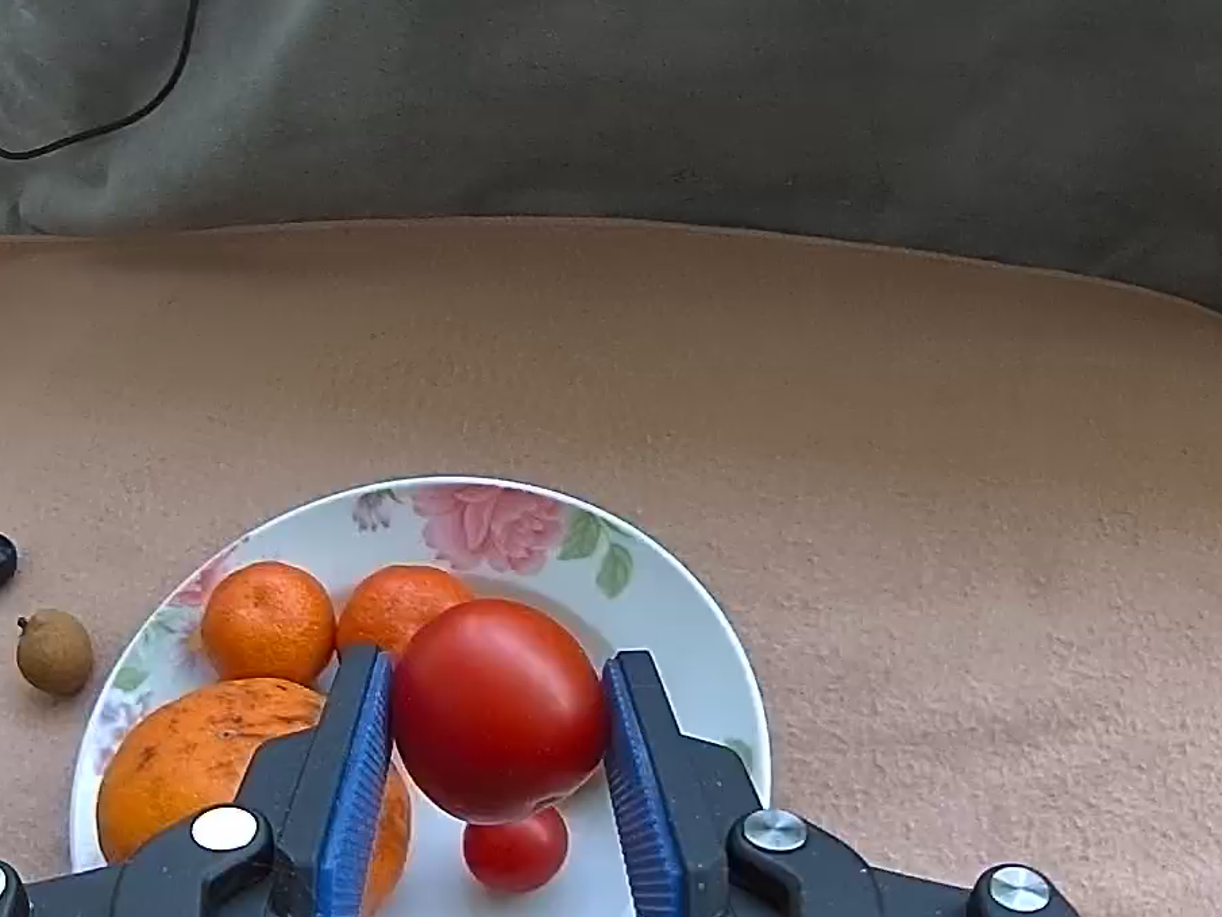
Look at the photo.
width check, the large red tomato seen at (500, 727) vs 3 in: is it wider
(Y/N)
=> N.
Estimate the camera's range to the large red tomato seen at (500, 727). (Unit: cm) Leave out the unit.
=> 10.9
